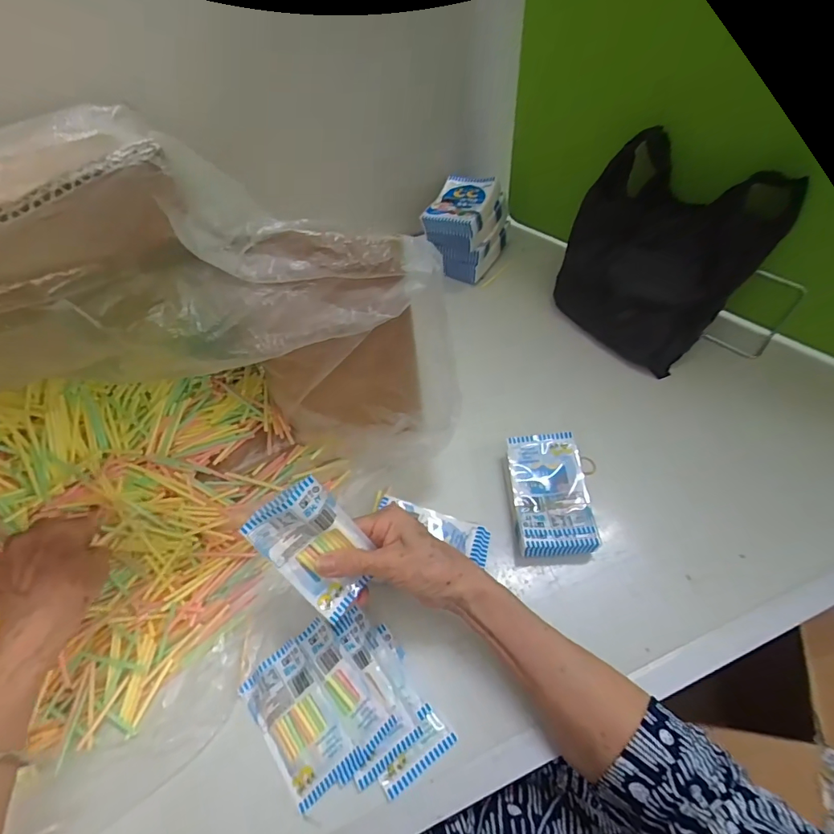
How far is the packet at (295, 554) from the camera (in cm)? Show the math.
Edges: (262, 505), (356, 600)
Actual span ≈ 10.1 cm
Span in the image = √((356 − 262)² + (600 − 505)²) = 134 px
Focal length ≈ 470 px
Depth = focal length × actual span ÷ span in the image = 470 × 10.1 ÷ 134 = 35.4 cm
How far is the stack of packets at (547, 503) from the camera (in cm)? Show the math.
Edges: (544, 434), (560, 557)
Actual span ≈ 12.1 cm
Span in the image = √((560 − 544)² + (557 − 434)²) = 124 px
Depth = focal length × actual span ÷ span in the image = 470 × 12.1 ÷ 124 = 45.9 cm
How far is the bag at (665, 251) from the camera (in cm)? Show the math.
Edges: (773, 170), (628, 363)
Actual span ≈ 26.5 cm
Span in the image = √((773 − 628)² + (363 − 170)²) = 241 px
Depth = focal length × actual span ÷ span in the image = 470 × 26.5 ÷ 241 = 51.7 cm
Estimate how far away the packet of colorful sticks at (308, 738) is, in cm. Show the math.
Edges: (262, 662), (331, 788)
Actual span ≈ 11.5 cm
Span in the image = √((331 − 262)² + (788 − 662)²) = 144 px
Depth = focal length × actual span ÷ span in the image = 470 × 11.5 ÷ 144 = 37.5 cm
